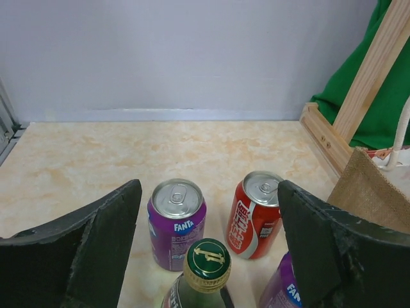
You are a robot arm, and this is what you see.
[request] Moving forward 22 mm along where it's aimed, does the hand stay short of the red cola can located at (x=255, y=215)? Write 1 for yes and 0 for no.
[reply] 1
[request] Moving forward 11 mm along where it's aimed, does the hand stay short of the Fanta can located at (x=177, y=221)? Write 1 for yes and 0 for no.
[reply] 1
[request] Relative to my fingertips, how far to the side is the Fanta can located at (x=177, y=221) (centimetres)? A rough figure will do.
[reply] left: 3 cm
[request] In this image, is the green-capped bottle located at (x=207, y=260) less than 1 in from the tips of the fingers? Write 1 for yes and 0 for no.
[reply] 0
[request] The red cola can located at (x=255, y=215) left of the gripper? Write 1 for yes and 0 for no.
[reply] 0
